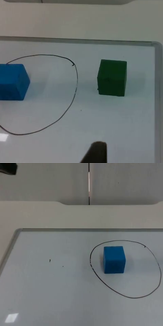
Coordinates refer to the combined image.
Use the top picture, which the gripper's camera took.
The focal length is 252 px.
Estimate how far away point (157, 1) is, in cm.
71.6
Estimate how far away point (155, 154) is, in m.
0.403
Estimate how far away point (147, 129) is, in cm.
43.6
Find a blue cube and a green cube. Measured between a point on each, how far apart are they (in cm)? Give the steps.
Blue cube: at (9, 81), depth ~ 45.0 cm
Green cube: at (112, 77), depth ~ 44.9 cm
Difference in the image plane ~ 18.2 cm
Depth difference = 45.0 - 44.9 = 0.1 cm
Total distance = sqrt(difference in the image plane**2 + depth difference**2) = sqrt(18.2**2 + 0.1**2) = 18.2 cm
